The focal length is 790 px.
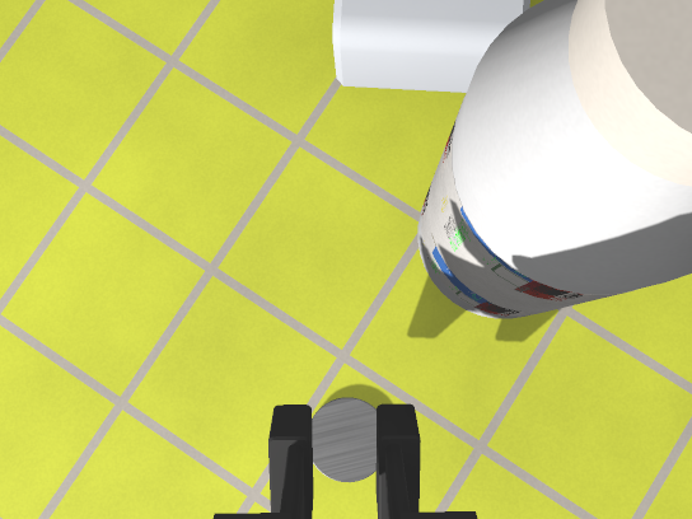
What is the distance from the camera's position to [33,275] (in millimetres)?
215

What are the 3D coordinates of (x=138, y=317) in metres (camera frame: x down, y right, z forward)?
(0.016, -0.056, 0.213)

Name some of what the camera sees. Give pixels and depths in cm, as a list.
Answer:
- bottle [553, 172]: 9.7 cm
- coin [345, 439]: 20.6 cm
- plug [433, 6]: 18.3 cm

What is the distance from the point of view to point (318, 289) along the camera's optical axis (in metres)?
0.213

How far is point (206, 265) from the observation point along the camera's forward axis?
0.214m

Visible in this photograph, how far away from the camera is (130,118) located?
22.0cm

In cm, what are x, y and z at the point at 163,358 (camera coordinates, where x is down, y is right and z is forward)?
(2.6, -4.9, 21.2)

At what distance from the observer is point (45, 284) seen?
215mm

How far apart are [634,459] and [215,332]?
11.4 centimetres

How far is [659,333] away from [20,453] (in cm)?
17.1

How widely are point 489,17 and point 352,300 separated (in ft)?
0.261

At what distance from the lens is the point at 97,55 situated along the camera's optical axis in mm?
222

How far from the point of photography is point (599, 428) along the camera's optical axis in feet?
0.678

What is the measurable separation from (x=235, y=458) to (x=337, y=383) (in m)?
0.033

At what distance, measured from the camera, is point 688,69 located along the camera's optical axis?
7.1cm
